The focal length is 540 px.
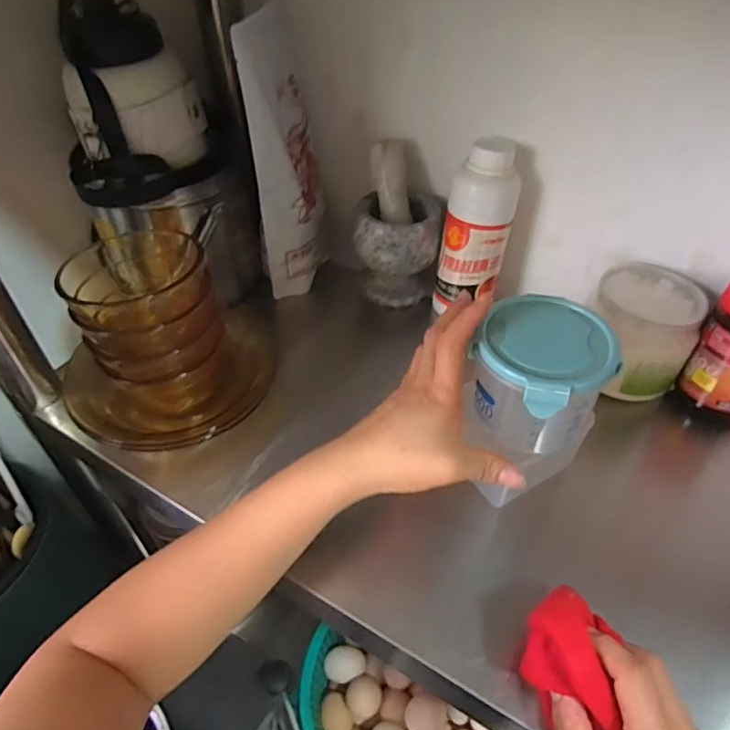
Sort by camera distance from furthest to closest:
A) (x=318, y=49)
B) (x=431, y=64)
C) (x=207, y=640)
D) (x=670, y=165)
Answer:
(x=318, y=49), (x=431, y=64), (x=670, y=165), (x=207, y=640)

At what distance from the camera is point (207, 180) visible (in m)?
0.543

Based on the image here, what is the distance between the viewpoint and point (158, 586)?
13.44 inches

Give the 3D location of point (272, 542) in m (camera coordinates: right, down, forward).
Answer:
(-0.058, 0.112, 0.343)

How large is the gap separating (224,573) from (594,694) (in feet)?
0.745

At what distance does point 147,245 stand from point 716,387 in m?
0.566

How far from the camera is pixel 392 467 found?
349 mm

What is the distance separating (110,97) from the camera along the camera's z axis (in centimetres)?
45.9

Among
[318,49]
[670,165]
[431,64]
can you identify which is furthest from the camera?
[318,49]

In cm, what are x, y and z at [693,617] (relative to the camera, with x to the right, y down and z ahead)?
(41.3, 31.8, 66.1)

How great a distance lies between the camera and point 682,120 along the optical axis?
45.0 centimetres

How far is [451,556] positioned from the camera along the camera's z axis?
1.828ft

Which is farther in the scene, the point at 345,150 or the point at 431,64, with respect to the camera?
the point at 345,150

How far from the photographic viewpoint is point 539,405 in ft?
1.156

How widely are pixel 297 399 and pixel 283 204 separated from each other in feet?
1.242

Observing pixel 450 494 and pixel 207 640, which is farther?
pixel 450 494

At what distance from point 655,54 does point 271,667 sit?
702 millimetres

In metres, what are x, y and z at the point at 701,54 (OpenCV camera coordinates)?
(0.270, -0.249, 0.418)

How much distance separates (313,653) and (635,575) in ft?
1.393

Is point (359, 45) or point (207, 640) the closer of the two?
point (207, 640)

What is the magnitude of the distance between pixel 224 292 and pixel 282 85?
226mm

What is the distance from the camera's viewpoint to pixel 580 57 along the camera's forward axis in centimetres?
45.8

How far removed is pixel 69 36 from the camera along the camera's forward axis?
43.4cm
